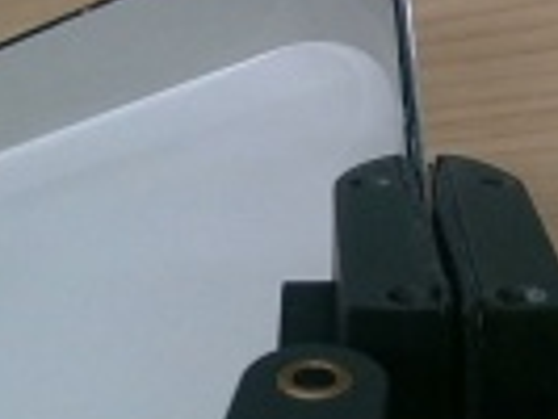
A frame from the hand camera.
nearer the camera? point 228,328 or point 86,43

point 228,328

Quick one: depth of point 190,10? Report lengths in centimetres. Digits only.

17.9

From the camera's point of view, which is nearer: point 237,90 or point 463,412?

point 463,412

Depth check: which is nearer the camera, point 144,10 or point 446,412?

point 446,412

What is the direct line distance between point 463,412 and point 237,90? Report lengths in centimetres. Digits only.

11.4

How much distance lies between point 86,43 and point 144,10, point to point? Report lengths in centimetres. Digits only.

1.5

